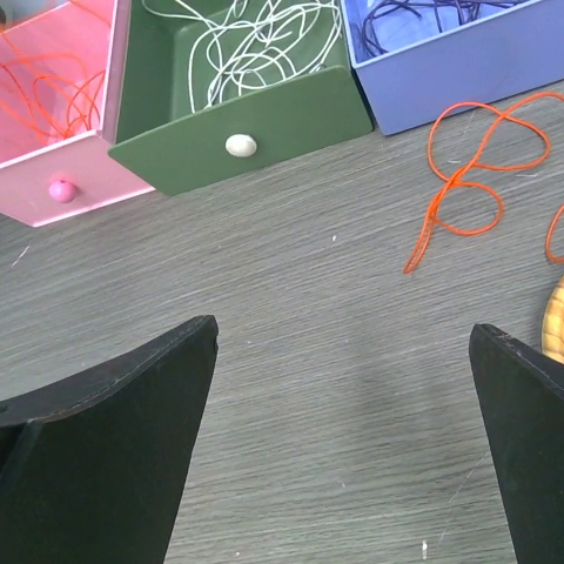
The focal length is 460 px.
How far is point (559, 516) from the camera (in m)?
0.088
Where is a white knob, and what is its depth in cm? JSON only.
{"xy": [242, 146], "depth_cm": 32.1}
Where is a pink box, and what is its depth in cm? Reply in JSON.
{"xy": [38, 179], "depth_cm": 36.1}
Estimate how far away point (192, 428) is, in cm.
13.0
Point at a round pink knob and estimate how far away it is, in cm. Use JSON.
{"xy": [61, 190], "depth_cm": 36.5}
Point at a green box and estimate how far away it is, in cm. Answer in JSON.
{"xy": [172, 146], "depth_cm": 32.5}
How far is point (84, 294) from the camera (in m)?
0.377
